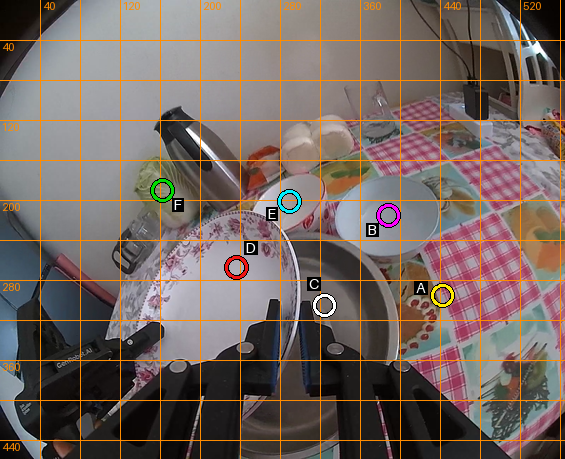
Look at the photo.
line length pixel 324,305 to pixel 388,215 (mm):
128
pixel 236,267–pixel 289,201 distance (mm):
175
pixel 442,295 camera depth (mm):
176
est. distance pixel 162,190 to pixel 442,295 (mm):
592
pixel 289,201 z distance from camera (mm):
331
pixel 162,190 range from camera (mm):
474
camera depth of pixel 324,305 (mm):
211
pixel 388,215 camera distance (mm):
232
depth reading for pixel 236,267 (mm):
189
